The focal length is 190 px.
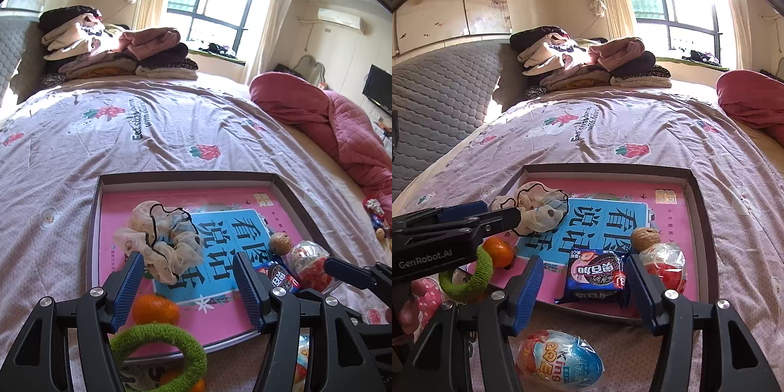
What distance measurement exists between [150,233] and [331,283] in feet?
0.795

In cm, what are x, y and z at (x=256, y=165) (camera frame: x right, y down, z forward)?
(13.2, -6.7, 39.0)

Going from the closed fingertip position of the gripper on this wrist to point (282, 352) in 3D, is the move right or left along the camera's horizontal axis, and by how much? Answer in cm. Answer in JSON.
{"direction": "right", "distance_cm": 3.4}

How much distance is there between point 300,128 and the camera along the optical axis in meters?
0.727

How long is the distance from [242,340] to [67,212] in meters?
0.247

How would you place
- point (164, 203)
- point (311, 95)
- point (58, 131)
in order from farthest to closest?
point (311, 95)
point (58, 131)
point (164, 203)

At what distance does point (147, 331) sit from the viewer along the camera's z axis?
99 mm

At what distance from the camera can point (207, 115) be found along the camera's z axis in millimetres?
518

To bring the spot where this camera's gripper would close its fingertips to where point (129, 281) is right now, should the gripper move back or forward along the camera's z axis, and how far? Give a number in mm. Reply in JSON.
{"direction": "back", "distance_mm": 41}

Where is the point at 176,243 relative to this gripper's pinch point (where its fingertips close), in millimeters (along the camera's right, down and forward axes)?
(-15, 4, 49)

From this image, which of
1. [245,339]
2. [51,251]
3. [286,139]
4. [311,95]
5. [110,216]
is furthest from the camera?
[311,95]

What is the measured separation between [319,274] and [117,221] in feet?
0.821

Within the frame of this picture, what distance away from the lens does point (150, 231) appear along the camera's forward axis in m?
0.163

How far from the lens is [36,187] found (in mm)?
213

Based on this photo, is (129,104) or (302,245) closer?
(302,245)

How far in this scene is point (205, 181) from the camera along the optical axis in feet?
0.957

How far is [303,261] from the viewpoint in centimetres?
18.0

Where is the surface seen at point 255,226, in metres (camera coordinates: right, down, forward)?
(0.087, 0.044, 0.259)

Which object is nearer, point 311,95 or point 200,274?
point 200,274

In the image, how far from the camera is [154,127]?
0.401 metres

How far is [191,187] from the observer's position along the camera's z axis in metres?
0.287

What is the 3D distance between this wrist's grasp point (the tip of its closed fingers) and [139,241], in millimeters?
44

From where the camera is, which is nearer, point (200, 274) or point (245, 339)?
point (245, 339)

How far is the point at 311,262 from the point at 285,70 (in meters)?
3.329

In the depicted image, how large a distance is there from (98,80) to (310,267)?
1104mm

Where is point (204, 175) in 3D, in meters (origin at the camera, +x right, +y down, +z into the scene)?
(0.013, -0.031, 0.288)

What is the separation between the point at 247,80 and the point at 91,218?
9.788 feet
